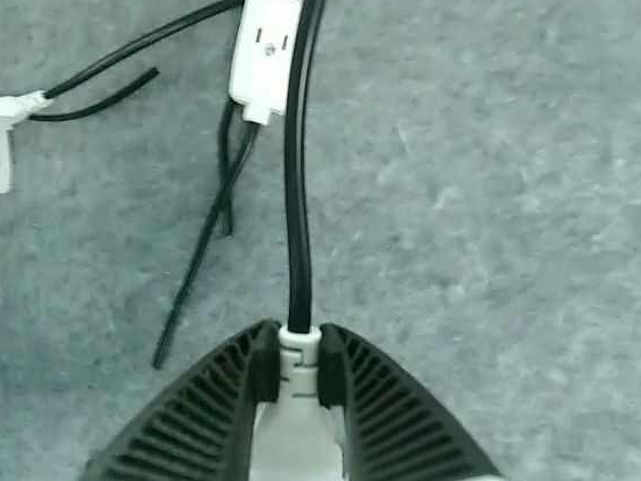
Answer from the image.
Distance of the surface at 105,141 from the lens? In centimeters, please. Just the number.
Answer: 27.5
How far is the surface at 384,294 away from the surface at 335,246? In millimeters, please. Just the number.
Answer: 32
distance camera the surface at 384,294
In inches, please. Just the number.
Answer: 9.1
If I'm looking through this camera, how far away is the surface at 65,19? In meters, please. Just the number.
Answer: 0.288
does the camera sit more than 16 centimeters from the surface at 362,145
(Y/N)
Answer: Y
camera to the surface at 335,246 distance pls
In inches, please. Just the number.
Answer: 9.4
